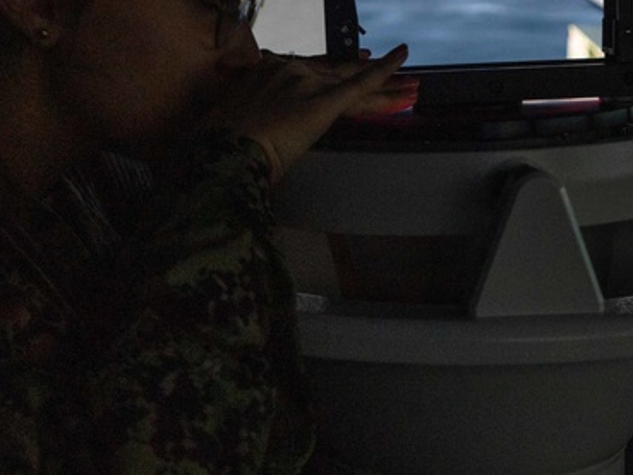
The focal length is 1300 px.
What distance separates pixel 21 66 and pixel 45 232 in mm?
143

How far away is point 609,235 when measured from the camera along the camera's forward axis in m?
1.37

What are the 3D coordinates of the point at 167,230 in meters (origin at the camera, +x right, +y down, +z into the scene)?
(-0.11, -0.01, 0.99)

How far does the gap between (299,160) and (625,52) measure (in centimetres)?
33

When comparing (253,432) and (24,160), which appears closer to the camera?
(253,432)

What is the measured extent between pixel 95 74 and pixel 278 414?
1.08 ft

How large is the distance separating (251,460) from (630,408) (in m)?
0.55

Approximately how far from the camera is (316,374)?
4.31ft

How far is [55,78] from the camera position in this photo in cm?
112

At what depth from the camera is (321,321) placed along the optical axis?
45.9 inches

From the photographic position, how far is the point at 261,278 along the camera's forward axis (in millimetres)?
991

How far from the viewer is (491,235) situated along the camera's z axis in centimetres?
113

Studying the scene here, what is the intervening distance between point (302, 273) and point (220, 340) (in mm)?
398

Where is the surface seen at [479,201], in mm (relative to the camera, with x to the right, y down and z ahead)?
(148, -33, 1168)

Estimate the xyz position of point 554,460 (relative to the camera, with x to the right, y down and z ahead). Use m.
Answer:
(0.25, 0.23, 1.34)

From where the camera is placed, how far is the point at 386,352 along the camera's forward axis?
3.75ft

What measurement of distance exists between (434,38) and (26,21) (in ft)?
7.99

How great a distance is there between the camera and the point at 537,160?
3.79ft

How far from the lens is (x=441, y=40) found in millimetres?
3427
